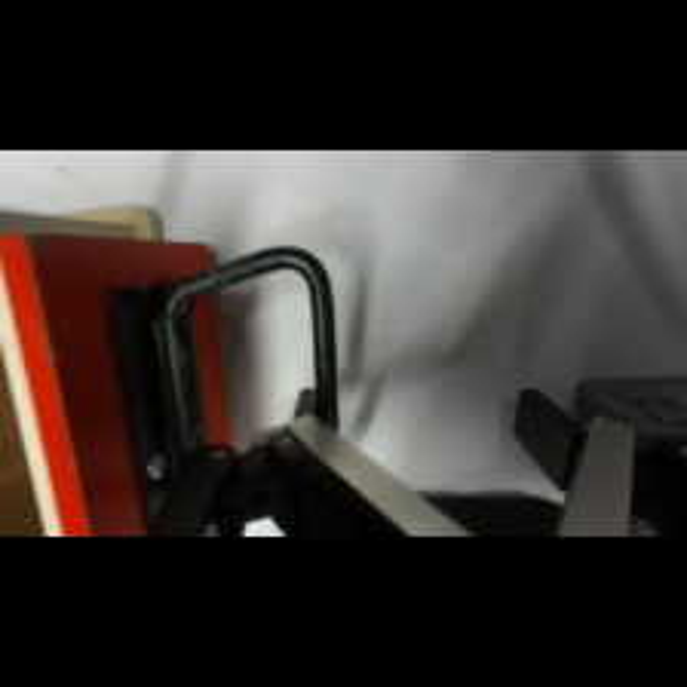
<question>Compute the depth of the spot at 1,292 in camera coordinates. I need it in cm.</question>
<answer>8.8 cm</answer>
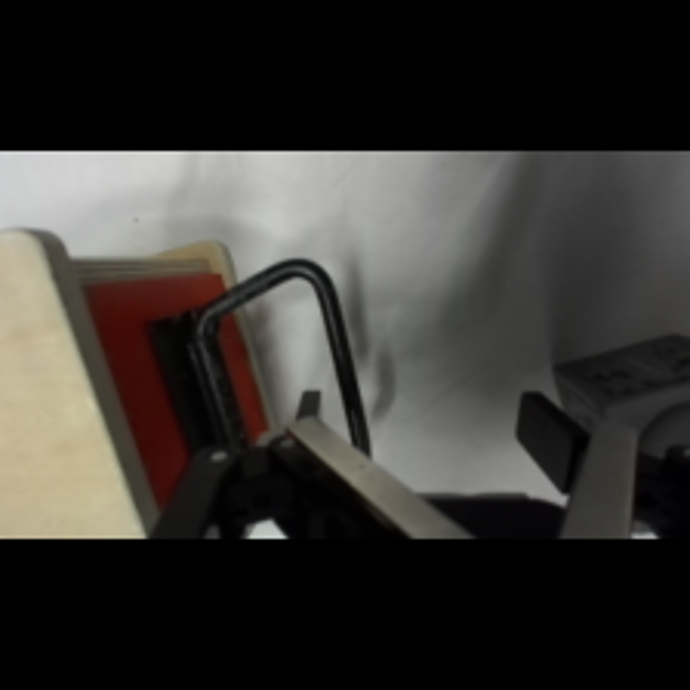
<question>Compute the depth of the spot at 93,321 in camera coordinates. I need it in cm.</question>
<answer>11.6 cm</answer>
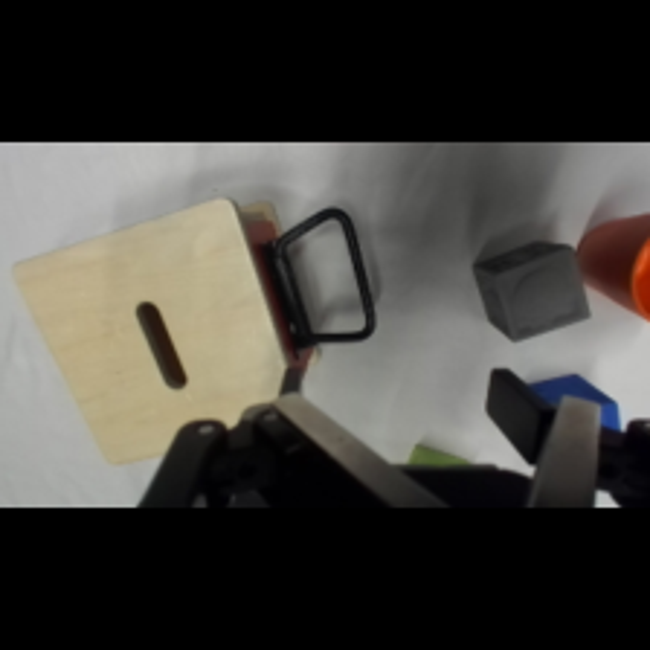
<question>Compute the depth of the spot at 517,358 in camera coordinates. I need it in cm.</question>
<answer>32.3 cm</answer>
